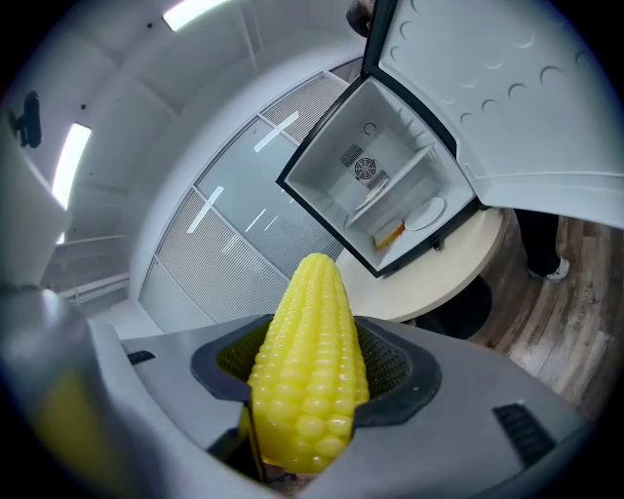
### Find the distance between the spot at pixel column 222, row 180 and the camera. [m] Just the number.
1.40

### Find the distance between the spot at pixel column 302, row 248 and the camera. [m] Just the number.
1.50

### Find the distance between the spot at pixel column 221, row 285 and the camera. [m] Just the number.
1.54

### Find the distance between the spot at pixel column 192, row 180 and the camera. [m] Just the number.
1.36

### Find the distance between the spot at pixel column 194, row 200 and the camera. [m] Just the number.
1.41

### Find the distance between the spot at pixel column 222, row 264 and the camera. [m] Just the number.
1.51

